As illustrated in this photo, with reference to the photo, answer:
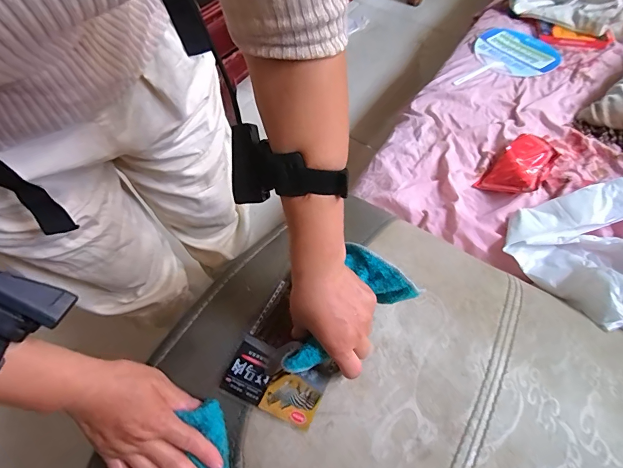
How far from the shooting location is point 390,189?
787mm

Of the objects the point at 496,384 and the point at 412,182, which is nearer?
the point at 496,384

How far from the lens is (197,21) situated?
480mm

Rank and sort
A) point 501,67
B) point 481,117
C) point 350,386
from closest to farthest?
point 350,386, point 481,117, point 501,67

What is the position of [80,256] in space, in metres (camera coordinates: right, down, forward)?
(-0.324, 0.031, 0.587)

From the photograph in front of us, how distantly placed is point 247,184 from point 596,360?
0.480 m

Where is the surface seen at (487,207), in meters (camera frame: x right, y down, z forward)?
(0.366, -0.054, 0.761)

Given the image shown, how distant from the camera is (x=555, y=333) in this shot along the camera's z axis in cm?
47.7

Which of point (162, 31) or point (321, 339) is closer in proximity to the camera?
point (321, 339)

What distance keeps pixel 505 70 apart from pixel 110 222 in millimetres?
1006

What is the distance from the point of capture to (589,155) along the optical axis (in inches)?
31.86

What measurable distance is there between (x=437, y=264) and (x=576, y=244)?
0.320 m

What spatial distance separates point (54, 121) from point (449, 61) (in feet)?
3.314

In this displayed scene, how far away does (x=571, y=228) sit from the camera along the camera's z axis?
0.668 meters

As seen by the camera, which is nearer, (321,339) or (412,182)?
(321,339)

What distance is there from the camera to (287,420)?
0.397m

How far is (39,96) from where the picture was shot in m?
0.369

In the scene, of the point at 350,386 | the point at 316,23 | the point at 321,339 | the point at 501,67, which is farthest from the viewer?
the point at 501,67

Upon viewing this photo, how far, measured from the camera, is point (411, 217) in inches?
29.70

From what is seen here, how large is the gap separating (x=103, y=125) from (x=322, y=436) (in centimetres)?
42.9

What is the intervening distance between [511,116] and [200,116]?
0.727 metres

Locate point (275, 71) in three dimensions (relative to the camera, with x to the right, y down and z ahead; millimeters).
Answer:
(-25, -118, 285)

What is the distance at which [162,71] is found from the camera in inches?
19.03
